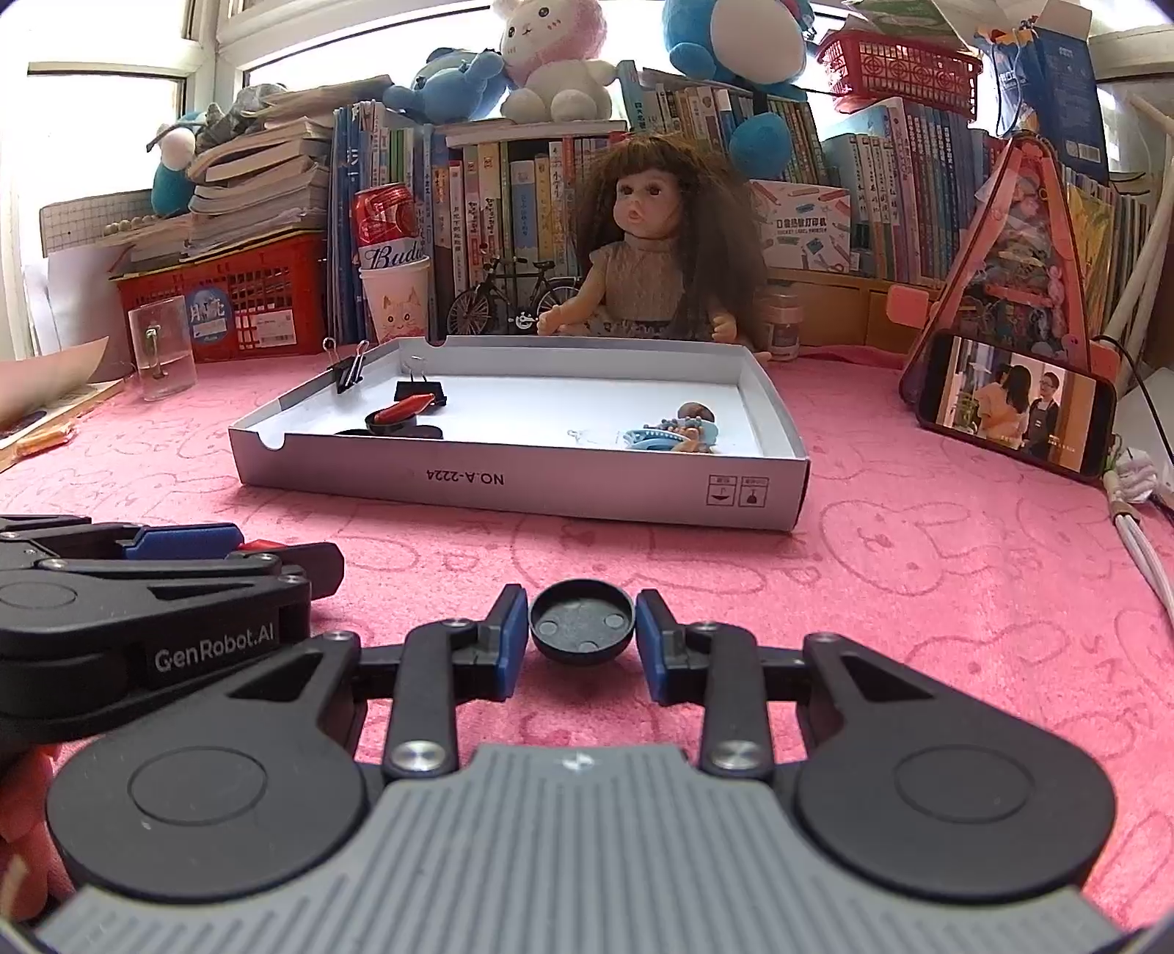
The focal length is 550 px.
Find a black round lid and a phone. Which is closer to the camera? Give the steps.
Black round lid: pixel (580, 621), depth ≈ 15.3 cm
Phone: pixel (1033, 409), depth ≈ 29.8 cm
Comparison: 15.3 < 29.8
Closer: black round lid
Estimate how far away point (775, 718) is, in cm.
13.8
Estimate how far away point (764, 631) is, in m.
0.179
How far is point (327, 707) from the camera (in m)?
0.065
